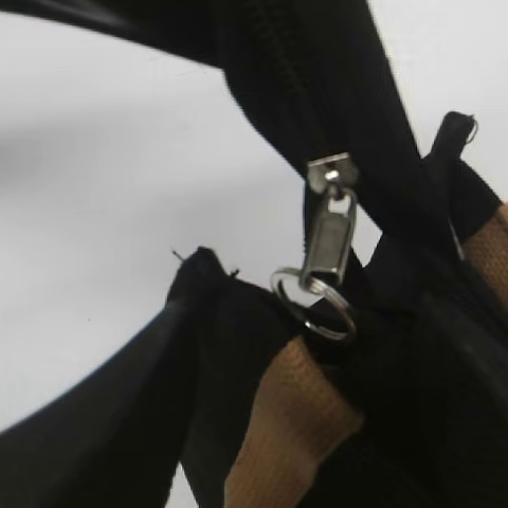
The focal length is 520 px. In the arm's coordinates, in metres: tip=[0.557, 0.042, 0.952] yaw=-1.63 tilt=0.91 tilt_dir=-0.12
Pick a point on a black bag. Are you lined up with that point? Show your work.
Black bag: at (443, 380)
Going straight down, the gripper lands at: (305, 354)
Error right in the picture ≈ 0.025 m
Error up in the picture ≈ -0.013 m
Picture right, in the arm's axes = (cos(yaw), sin(yaw)) = (cos(-1.63), sin(-1.63)) = (-0.059, -0.998)
Picture up, in the arm's axes = (-sin(yaw), cos(yaw)) = (0.998, -0.059)
Move = error right × picture right + error up × picture up = 0.025 × (-0.059, -0.998) + (-0.013) × (0.998, -0.059) = (-0.014, -0.024) m
Goal = tip + move = (0.557, 0.042) + (-0.014, -0.024) = (0.543, 0.018) m
Distance to move = √((-0.014)² + (-0.024)²) = 0.028 m
Lined up (within 0.02 m)? 0.028 ≥ 0.02, so no
